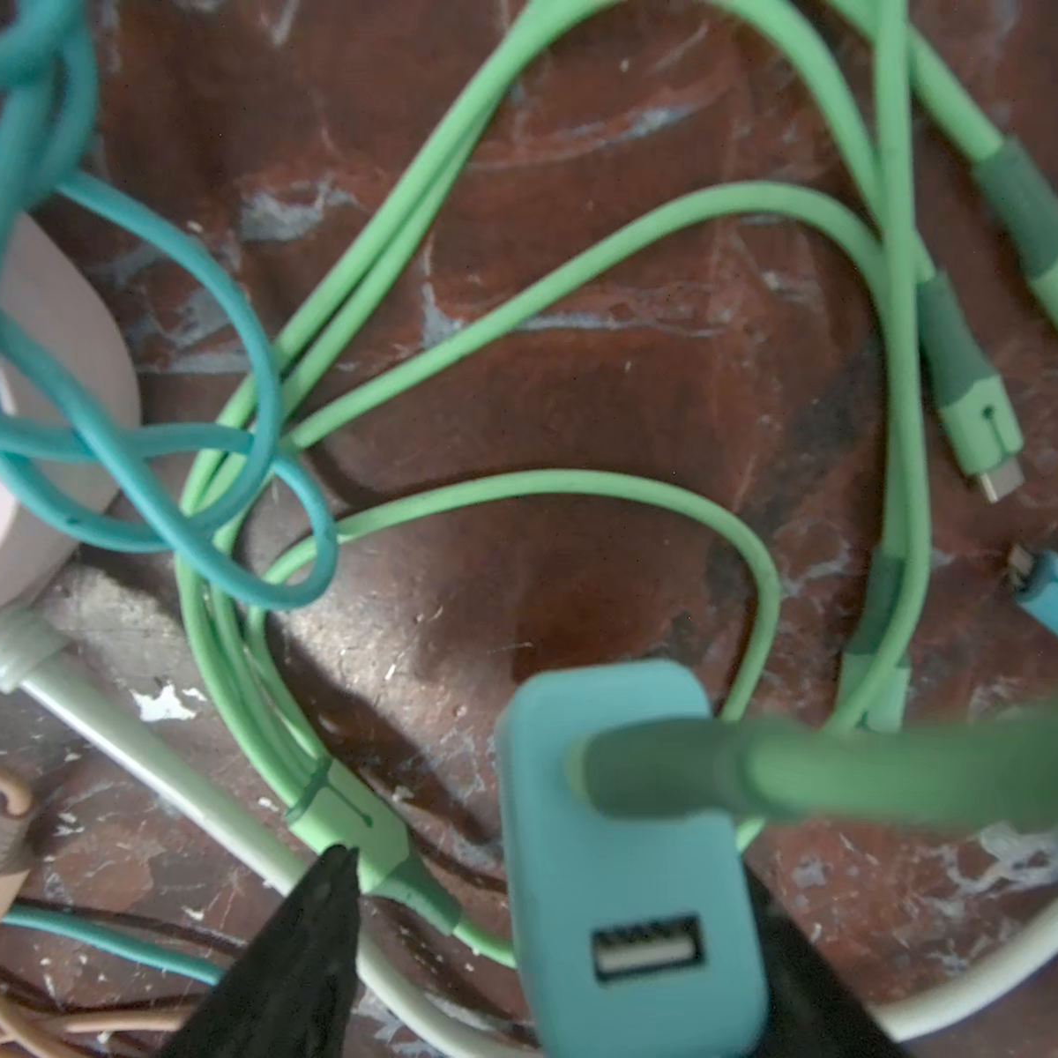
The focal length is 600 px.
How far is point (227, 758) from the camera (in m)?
0.127
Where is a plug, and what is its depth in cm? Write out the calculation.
Position in the image: (628, 894)
Endpoints: (509, 881), (738, 851)
Span in the image = √((738 − 509)² + (881 − 851)²) = 231 px
Actual span ≈ 2.6 cm
Distance from the camera = focal length × actual span / span in the image = 600 × 2.6 / 231 = 6.8 cm
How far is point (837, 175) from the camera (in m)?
0.090
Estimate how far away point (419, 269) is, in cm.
9.4
